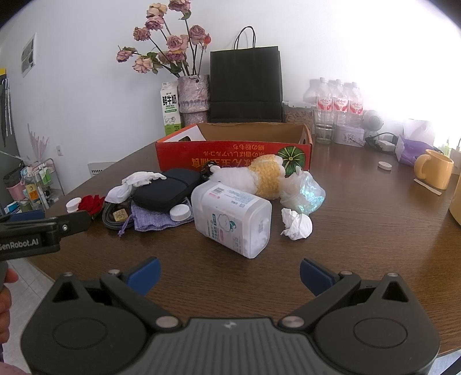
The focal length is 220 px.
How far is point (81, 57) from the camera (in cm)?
81.0
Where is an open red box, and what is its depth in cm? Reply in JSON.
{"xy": [234, 157], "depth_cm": 39.9}
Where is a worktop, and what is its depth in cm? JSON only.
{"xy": [360, 230], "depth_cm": 25.6}
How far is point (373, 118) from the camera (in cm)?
59.8
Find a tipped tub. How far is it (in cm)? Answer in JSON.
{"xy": [231, 221], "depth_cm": 21.2}
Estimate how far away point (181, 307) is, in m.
0.182
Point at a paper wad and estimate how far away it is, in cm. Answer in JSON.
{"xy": [296, 223], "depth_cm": 24.6}
